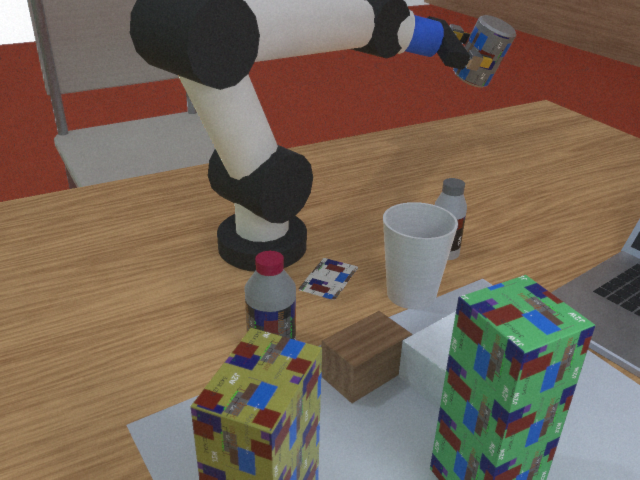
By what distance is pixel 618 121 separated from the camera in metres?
3.26

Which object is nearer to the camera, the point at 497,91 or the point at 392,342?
the point at 392,342

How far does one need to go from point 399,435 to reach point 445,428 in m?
0.09

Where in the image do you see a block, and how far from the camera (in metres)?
(363, 355), 0.654 metres

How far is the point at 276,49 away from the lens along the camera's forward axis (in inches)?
31.32

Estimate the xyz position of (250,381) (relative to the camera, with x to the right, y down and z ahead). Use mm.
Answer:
(-50, 102, 457)

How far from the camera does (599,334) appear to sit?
2.472 feet

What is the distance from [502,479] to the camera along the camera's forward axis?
515 mm

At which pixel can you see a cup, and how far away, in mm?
(416, 255), 753 mm

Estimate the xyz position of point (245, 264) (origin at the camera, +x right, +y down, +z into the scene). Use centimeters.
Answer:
(-10.2, 3.4, 86.5)

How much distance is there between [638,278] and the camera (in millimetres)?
855

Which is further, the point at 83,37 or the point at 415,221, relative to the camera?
the point at 83,37

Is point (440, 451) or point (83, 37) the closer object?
point (440, 451)

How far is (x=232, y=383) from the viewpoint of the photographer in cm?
45.5

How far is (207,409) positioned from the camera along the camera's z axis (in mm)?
433

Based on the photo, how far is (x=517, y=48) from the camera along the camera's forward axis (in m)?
4.47

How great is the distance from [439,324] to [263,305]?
195 millimetres

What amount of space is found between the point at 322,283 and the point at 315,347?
362mm

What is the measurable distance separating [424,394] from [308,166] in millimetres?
339
